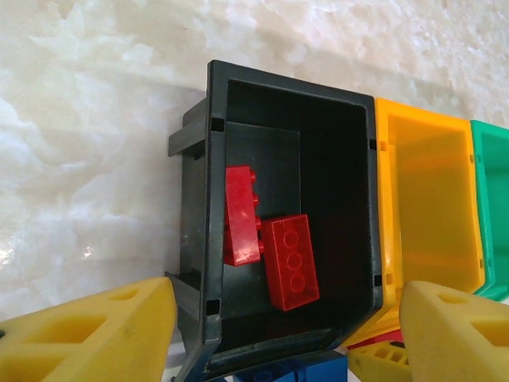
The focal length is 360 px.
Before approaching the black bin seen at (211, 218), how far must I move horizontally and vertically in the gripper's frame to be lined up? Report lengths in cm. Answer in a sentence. To center the black bin seen at (211, 218) on the tool axis, the gripper moves 3.7 cm to the left and 2.8 cm down.
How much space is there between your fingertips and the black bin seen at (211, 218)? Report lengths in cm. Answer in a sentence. The black bin seen at (211, 218) is 9.0 cm away.
